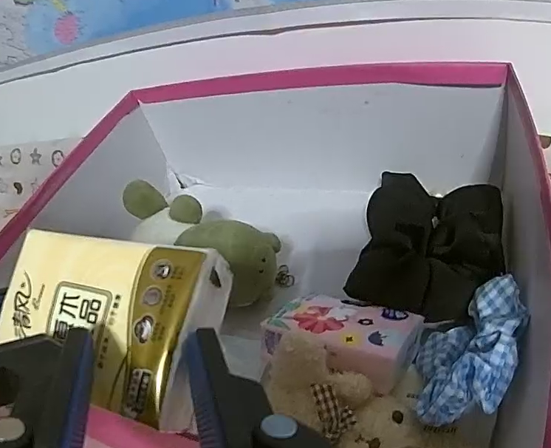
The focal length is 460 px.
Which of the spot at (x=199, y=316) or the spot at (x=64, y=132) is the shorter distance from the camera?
The spot at (x=199, y=316).
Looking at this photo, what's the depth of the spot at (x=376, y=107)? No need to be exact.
30 cm.
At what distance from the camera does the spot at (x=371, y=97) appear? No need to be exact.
29 cm.
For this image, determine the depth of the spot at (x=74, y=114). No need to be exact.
44 cm.
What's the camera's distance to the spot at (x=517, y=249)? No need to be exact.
23 cm.
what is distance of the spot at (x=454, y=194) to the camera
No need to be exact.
28 cm.
